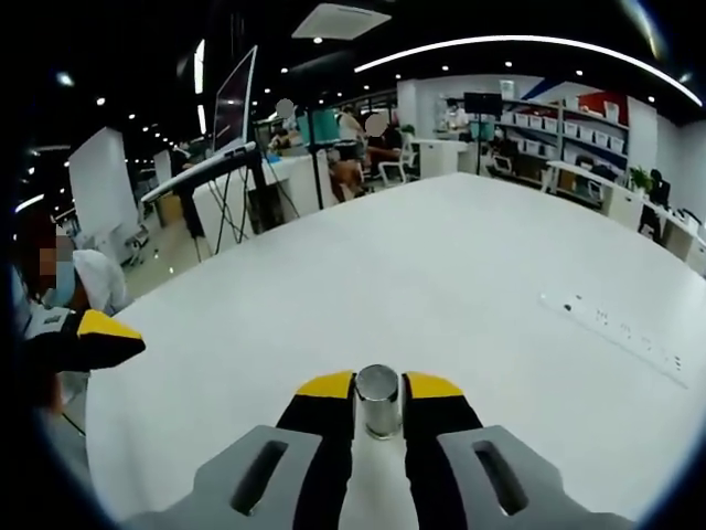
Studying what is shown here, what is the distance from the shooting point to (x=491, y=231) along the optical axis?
35.5cm

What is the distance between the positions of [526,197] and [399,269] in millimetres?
528

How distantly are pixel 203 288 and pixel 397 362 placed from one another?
28.9 centimetres

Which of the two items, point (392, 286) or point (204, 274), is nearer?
point (392, 286)

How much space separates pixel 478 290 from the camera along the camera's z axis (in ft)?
0.770

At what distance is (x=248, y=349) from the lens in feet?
0.627

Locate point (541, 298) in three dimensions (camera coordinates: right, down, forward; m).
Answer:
(0.194, 0.032, 0.210)

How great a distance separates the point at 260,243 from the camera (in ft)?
1.269

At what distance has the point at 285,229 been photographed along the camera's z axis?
428mm

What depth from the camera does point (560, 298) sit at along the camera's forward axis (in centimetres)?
20.3

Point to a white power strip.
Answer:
(618,325)

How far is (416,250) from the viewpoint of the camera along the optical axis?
31.9 centimetres

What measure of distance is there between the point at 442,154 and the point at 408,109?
3193mm

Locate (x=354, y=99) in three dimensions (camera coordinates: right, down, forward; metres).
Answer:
(-0.334, -4.172, 4.662)

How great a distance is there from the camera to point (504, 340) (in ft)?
0.575

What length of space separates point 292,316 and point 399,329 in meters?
0.108

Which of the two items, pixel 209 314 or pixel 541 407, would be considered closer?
pixel 541 407

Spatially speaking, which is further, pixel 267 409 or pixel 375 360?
pixel 375 360
